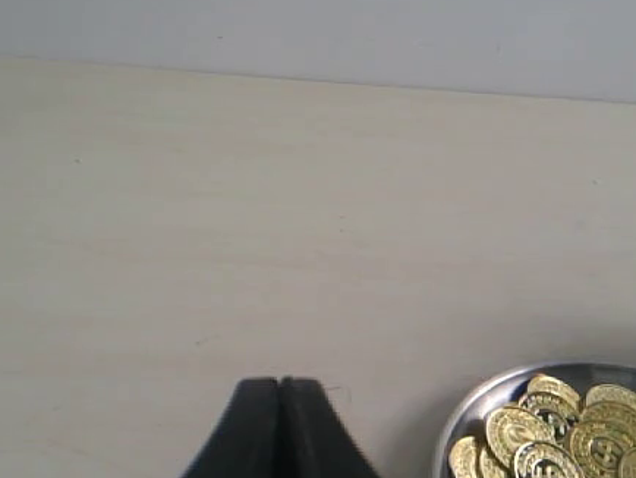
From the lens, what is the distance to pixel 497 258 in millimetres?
477

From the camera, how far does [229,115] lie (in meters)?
0.605

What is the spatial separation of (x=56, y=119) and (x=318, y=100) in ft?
0.744

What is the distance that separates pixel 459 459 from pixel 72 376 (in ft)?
0.615

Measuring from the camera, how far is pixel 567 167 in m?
0.593

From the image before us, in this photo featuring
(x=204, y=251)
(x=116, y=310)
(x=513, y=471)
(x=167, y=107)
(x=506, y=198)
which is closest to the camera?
(x=513, y=471)

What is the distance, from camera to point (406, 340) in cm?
40.1

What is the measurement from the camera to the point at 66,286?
40.5 cm

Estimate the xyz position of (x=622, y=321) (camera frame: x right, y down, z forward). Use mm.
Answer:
(178, 49, 438)

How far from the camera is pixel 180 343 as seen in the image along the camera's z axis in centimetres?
37.8

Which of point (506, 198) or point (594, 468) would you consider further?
point (506, 198)

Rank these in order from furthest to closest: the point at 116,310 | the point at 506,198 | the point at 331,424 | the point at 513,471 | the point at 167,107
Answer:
the point at 167,107 > the point at 506,198 > the point at 116,310 > the point at 513,471 > the point at 331,424

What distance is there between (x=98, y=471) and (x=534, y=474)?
189mm

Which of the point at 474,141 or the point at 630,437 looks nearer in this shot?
the point at 630,437

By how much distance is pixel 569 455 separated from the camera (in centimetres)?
33.6

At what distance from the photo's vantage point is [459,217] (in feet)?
1.680

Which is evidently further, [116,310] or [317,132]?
[317,132]

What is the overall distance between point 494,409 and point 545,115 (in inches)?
15.77

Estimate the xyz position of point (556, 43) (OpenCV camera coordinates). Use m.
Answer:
(0.217, -0.179, 0.677)

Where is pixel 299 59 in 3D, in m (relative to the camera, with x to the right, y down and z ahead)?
(-0.017, -0.166, 0.668)

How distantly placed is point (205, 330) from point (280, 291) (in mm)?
56

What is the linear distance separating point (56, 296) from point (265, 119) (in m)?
0.268

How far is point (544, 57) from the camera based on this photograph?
68.6cm
